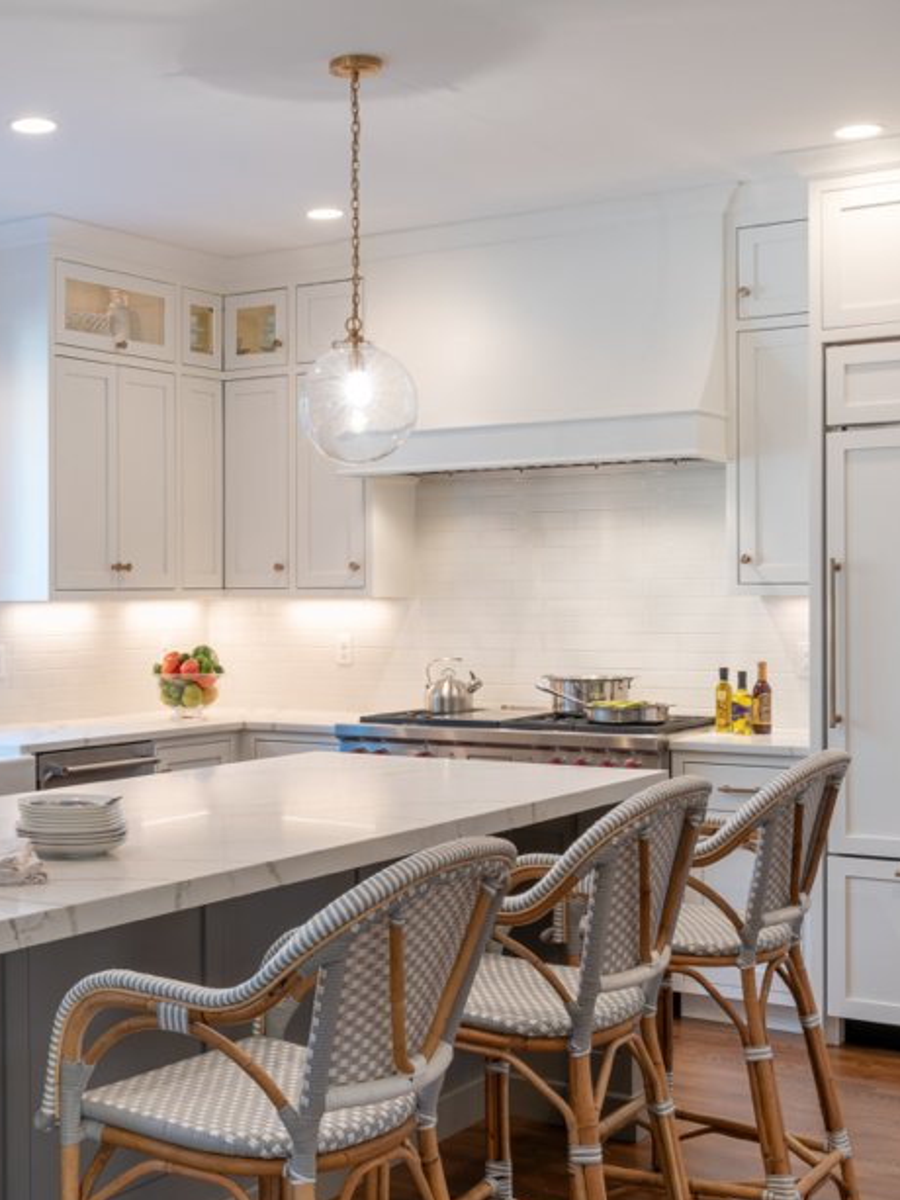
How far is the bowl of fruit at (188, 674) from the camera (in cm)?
695.3
